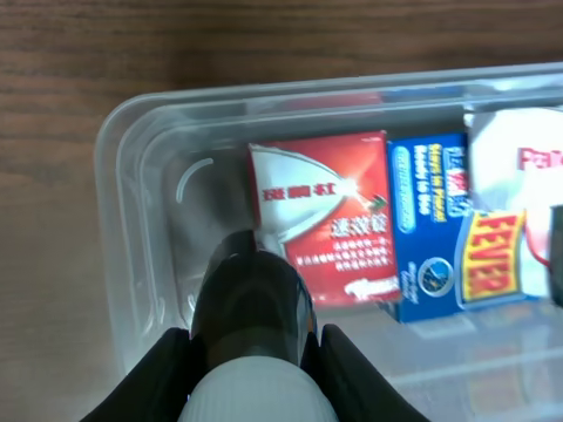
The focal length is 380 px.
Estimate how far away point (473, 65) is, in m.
0.235
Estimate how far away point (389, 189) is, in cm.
20.0
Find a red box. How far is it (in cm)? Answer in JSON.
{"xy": [319, 175], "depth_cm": 18.6}
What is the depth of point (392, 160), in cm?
19.9
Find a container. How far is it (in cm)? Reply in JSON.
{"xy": [189, 204], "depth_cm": 21.9}
